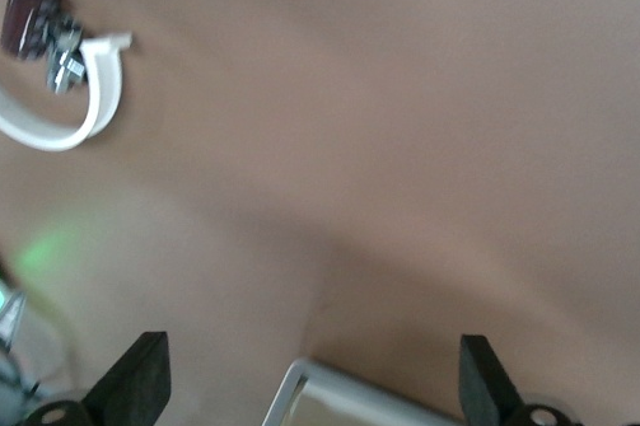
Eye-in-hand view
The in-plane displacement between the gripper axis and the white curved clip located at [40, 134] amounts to 9.9 in to the left and 2.9 in up.
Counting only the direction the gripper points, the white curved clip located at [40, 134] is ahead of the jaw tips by 10.3 in.
